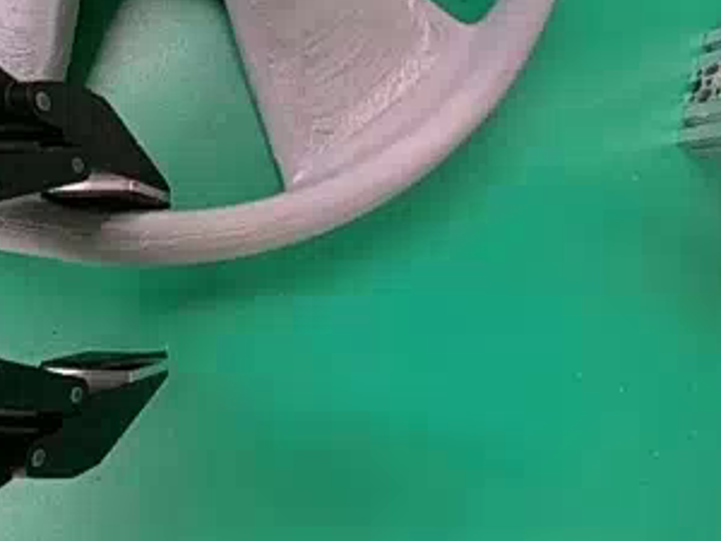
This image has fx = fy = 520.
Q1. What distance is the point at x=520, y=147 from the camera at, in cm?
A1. 23.4 cm

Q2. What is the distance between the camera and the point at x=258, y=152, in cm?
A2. 20.6 cm

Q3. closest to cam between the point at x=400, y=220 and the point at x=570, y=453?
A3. the point at x=400, y=220

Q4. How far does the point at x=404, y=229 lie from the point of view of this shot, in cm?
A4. 22.0 cm

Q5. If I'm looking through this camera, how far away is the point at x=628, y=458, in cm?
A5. 26.4 cm

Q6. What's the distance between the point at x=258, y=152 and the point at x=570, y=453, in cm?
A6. 20.5 cm

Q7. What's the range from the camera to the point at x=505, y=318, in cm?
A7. 23.7 cm

